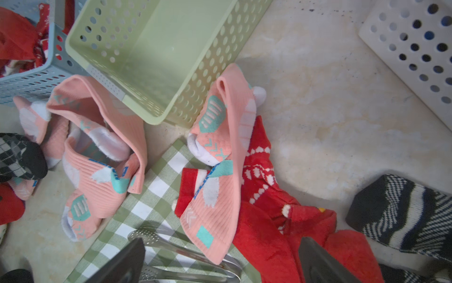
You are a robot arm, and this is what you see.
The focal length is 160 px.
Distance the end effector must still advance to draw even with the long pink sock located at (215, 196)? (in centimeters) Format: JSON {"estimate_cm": 9.2}
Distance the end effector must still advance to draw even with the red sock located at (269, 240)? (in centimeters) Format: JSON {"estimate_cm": 5.1}
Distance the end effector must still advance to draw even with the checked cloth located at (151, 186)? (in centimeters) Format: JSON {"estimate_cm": 13.2}
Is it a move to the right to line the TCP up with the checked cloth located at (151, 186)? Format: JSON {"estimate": false}
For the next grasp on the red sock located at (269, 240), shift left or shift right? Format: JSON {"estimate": "right"}
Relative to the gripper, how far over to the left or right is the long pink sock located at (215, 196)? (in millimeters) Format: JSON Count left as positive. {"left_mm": 11}
